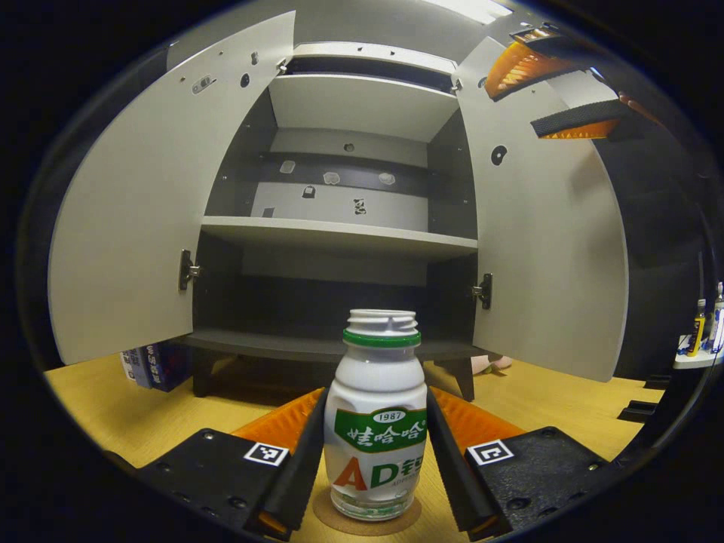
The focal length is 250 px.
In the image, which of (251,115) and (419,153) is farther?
(419,153)

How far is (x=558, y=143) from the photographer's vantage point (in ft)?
0.59

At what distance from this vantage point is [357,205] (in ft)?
2.10

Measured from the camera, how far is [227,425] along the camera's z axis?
10.69 inches

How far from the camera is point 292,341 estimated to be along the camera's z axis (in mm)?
389

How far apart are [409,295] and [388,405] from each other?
0.54 metres

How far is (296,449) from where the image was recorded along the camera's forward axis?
0.235 ft

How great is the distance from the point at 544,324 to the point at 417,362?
0.23 metres

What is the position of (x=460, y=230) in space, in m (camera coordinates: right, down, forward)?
(0.205, -0.099, 0.468)

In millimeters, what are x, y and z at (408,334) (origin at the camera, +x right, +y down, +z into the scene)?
(21, 33, 105)

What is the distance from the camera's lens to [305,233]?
0.36 metres

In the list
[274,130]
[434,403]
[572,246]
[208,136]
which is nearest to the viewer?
[434,403]

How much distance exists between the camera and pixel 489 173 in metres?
0.34

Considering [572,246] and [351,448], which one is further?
[572,246]

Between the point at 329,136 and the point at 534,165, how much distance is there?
59.5 cm

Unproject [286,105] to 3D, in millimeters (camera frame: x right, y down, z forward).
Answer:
(-220, -524, 498)

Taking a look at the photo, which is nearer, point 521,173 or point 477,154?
point 521,173

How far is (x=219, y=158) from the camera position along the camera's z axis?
0.30 metres

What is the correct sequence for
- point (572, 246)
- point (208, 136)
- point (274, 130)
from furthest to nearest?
point (274, 130) > point (208, 136) > point (572, 246)

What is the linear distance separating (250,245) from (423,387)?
49.0cm

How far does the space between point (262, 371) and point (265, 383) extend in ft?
0.18

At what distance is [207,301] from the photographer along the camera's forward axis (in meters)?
0.37

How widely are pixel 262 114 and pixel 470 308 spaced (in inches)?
27.10
